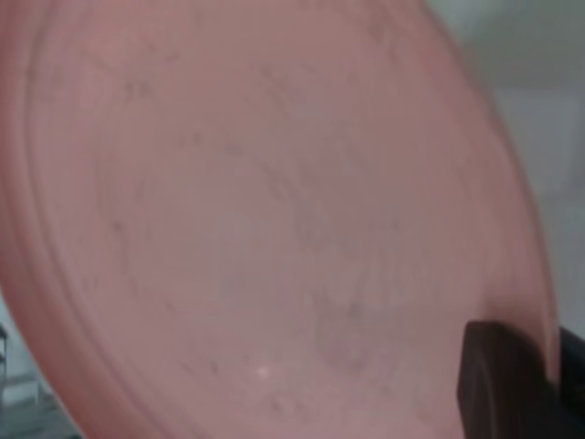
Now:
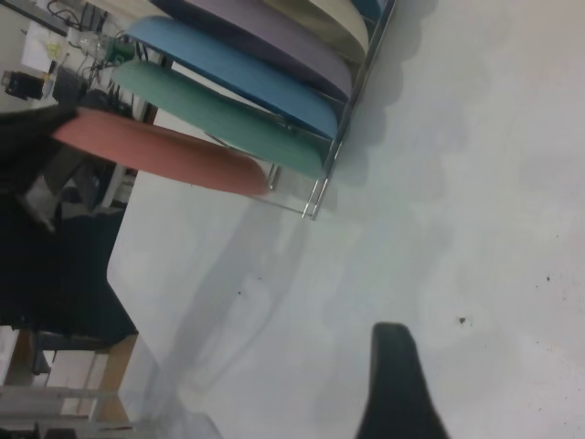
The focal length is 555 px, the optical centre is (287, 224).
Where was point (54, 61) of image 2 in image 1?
out of view
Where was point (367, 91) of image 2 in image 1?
out of view
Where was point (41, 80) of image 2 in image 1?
out of view
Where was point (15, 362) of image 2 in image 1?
out of view
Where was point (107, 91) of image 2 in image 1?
out of view
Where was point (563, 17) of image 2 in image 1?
out of view
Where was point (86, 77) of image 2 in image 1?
out of view
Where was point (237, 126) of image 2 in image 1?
out of view
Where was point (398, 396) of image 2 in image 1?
on the gripper
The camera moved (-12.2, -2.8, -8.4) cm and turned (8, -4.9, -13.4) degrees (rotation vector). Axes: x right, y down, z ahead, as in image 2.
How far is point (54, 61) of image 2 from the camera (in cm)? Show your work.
In image 1: out of view, so can't triangulate
Depth by eye ≈ 246.7 cm
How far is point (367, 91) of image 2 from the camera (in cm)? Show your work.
In image 1: out of view, so can't triangulate
Depth by eye ≈ 51.8 cm
